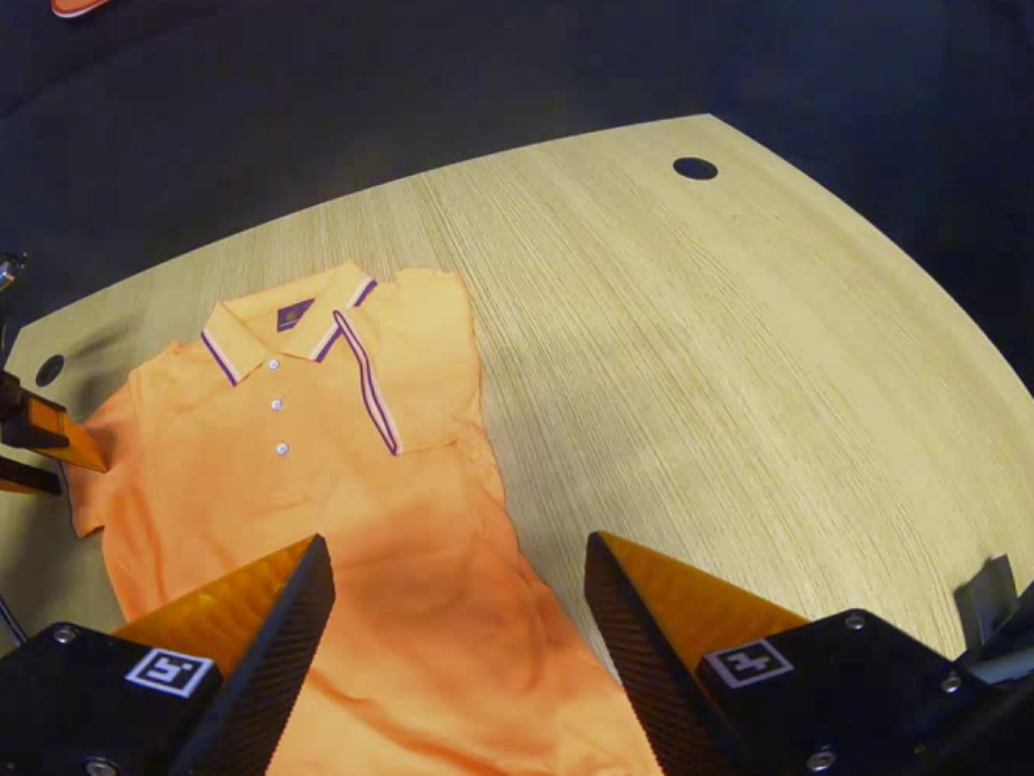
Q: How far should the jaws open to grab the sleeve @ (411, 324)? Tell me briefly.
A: About 90 millimetres.
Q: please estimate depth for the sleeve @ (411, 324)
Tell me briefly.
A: It's about 403 millimetres away.
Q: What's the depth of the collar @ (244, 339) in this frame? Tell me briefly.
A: Maybe 429 millimetres.
